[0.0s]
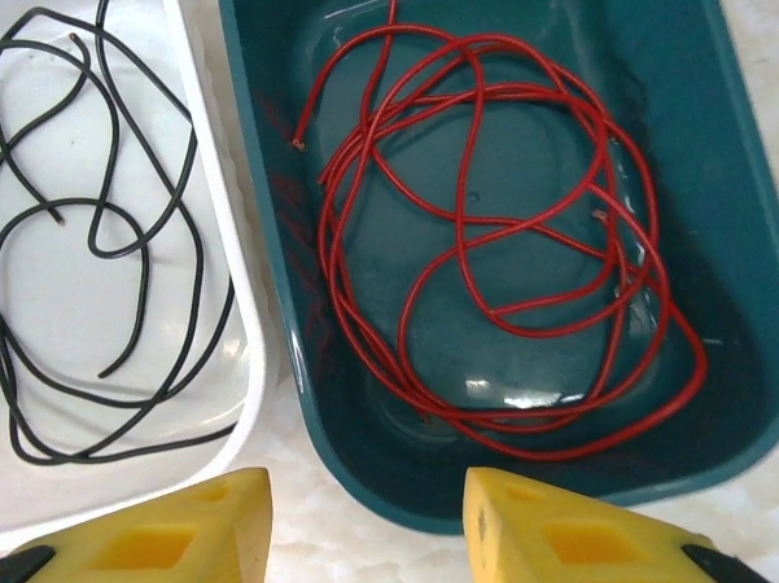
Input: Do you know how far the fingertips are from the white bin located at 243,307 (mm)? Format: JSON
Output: {"value_mm": 97}
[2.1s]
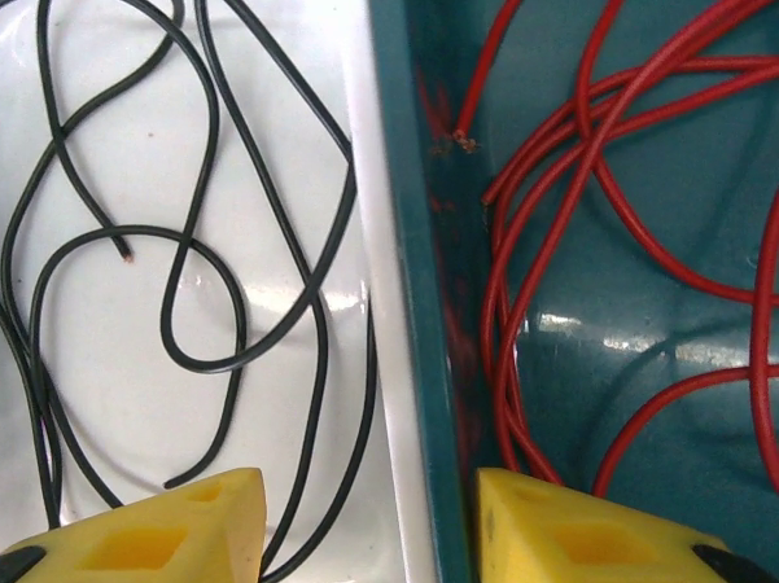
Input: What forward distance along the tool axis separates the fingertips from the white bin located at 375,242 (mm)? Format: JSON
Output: {"value_mm": 9}
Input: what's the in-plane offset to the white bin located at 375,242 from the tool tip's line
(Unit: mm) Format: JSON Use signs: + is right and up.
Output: {"right_mm": 1, "up_mm": 45}
